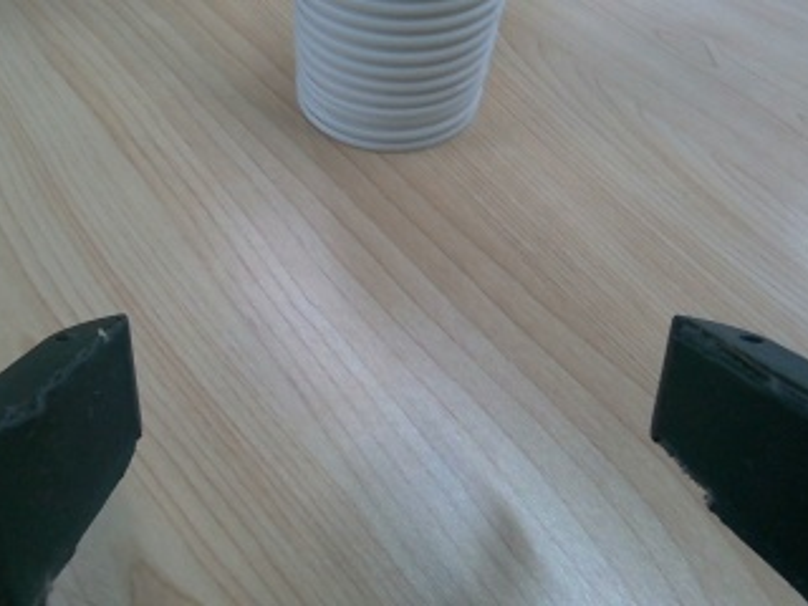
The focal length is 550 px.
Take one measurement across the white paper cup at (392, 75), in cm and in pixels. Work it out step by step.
Physical size ≈ 6.8 cm
Opposite edges: (296, 75), (486, 75)
Size in the image = 486 - 296 = 190 px
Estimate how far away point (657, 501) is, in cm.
13.7
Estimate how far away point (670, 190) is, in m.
0.193
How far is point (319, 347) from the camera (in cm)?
16.0
